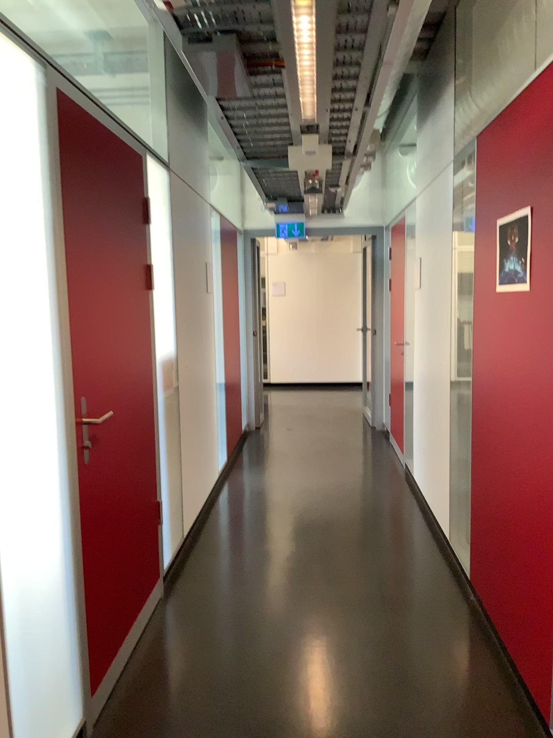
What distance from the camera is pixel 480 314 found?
8.80ft

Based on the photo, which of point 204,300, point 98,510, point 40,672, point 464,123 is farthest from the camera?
point 204,300

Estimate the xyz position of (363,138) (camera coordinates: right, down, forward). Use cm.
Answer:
(46, -123, 332)

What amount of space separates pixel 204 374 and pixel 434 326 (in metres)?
1.63

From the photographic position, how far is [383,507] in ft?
13.8

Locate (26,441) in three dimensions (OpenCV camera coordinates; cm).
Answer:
(-68, 20, 167)

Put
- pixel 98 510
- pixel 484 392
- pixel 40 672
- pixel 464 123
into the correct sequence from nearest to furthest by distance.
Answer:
pixel 40 672, pixel 98 510, pixel 484 392, pixel 464 123

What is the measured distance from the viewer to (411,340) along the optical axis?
4.59 meters

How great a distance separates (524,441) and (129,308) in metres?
1.63

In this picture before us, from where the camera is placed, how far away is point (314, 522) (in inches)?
157

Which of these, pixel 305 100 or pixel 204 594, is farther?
pixel 204 594

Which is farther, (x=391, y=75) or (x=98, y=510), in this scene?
(x=391, y=75)

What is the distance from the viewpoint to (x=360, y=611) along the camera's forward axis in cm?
283

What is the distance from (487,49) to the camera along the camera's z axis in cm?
318

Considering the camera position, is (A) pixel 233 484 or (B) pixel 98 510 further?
(A) pixel 233 484

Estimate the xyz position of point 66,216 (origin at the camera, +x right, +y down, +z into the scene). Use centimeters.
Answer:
(-67, -47, 194)

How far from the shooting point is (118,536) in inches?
95.4

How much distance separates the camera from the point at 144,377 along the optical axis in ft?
9.32

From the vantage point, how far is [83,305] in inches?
81.6

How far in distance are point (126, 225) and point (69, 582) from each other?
1409 mm

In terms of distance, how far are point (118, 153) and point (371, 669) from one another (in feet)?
7.41

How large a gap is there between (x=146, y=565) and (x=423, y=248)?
105 inches

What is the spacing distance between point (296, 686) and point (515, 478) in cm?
112
